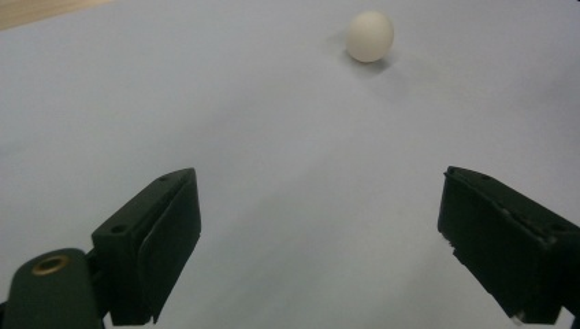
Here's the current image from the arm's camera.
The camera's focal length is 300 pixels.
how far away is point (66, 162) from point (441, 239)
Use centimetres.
23.9 centimeters

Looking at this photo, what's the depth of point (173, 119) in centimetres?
21.2 centimeters

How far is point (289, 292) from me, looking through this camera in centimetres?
15.7 centimeters

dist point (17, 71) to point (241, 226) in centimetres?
21.2 centimeters

